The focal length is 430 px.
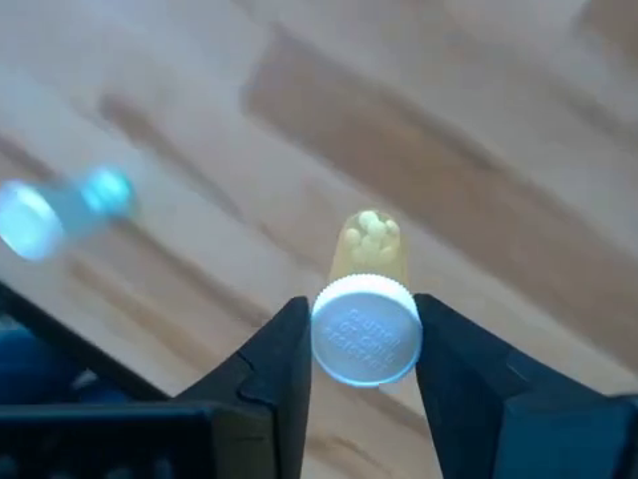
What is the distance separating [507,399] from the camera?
5.9cm

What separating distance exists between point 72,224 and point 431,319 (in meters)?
0.165

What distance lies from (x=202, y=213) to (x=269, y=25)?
0.096 meters

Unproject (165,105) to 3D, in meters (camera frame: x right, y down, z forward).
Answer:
(-0.075, -0.065, 0.210)

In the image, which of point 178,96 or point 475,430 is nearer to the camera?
point 475,430

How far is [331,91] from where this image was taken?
19.1cm

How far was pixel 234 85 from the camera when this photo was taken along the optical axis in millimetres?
199

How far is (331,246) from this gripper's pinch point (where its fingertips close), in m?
0.109

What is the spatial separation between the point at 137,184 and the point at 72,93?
54 mm

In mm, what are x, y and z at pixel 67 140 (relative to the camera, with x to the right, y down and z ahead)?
(-134, -53, 228)

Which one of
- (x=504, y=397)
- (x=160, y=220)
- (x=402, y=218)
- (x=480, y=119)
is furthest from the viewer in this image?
(x=160, y=220)

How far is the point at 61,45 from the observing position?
0.693 ft

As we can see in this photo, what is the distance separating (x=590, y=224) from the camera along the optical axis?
7.43 inches

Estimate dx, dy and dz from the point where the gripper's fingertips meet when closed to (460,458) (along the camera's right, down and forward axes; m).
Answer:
(0.013, 0.019, -0.034)

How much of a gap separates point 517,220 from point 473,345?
136mm

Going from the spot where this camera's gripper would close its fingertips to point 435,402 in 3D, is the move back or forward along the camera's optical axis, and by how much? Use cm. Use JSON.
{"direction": "back", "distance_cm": 2.4}

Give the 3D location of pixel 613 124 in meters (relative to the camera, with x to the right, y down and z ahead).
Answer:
(0.121, -0.047, 0.174)

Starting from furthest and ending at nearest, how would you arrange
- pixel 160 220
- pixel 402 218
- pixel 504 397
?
1. pixel 160 220
2. pixel 402 218
3. pixel 504 397

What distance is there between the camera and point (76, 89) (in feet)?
0.712

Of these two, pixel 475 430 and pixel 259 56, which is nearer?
pixel 475 430

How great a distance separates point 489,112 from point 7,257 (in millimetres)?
285

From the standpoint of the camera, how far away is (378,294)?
0.092 meters

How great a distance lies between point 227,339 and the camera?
250 millimetres

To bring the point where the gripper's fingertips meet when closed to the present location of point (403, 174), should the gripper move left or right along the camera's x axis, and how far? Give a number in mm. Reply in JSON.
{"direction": "right", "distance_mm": 27}

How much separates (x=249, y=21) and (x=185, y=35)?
3.1cm

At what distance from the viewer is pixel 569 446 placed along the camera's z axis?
0.155ft

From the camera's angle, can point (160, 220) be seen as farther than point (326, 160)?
Yes
